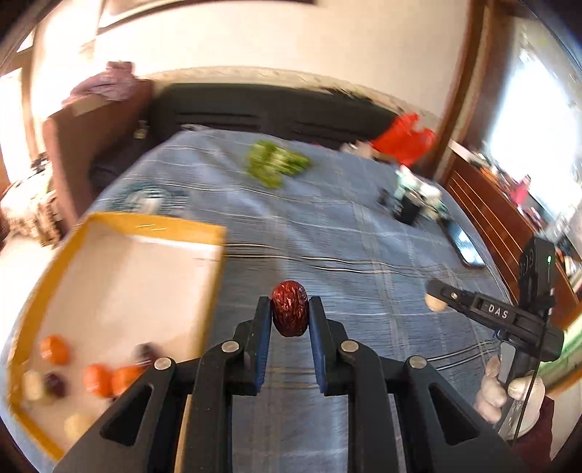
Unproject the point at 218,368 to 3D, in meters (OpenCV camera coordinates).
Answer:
(-0.025, 0.042, 0.066)

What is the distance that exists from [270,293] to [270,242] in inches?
3.16

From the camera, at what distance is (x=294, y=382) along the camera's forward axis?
18.3cm

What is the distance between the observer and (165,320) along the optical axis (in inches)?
7.87

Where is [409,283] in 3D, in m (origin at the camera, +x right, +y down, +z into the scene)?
(0.178, 0.058, 0.296)

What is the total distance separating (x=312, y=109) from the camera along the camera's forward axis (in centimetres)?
123.1

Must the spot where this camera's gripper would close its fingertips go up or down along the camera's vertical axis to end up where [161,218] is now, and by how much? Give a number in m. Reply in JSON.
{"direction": "up", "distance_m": 0.068}

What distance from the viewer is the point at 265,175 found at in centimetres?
42.9

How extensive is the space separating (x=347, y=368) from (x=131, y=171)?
20.50 inches

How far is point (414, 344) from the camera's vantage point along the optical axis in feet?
0.741

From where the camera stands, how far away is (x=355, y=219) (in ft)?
1.239

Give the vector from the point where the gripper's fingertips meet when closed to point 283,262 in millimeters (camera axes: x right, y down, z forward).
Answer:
(-7, -12, 154)

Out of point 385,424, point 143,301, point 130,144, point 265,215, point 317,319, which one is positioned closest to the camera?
point 385,424

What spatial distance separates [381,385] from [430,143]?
4.265ft

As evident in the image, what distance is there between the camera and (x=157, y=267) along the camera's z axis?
0.801ft

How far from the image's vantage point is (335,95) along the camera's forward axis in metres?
1.251

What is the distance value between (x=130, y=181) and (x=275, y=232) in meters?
0.317

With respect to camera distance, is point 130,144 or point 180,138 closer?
point 180,138

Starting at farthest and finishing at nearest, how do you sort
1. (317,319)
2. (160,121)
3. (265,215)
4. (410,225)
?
(160,121) > (410,225) > (265,215) > (317,319)

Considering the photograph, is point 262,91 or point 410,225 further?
point 262,91

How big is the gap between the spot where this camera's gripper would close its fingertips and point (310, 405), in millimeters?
122

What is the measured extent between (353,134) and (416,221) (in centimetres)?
112.8

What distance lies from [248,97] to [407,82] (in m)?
1.191

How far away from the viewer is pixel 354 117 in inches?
49.51

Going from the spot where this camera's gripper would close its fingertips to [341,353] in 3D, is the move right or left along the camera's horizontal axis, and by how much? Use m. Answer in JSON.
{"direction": "right", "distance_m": 0.019}

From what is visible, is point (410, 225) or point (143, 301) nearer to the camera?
point (143, 301)

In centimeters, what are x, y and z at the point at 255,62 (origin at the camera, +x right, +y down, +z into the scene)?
(-24.4, -128.1, 117.6)
